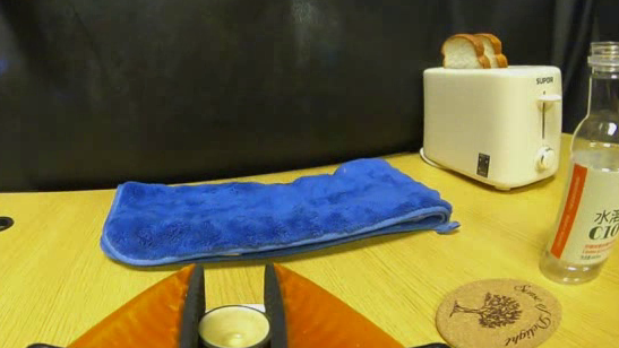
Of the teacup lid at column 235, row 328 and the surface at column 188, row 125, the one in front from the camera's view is the teacup lid at column 235, row 328.
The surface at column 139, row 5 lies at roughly 363 mm from the camera.
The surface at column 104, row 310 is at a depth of 221 mm.
